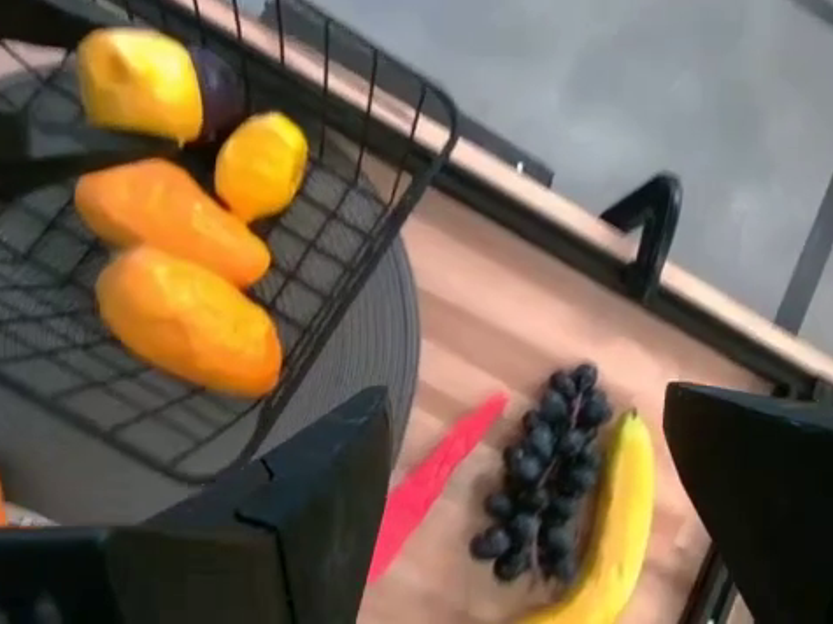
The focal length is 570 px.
1. If someone pokes the left side of the banana from the camera's perspective, does it slide farther or closer with respect to the red chili at pixel (435, 484)?
farther
2. If someone looks at a mirrored copy of this photo, which side, right or left, should they search for the banana?
left
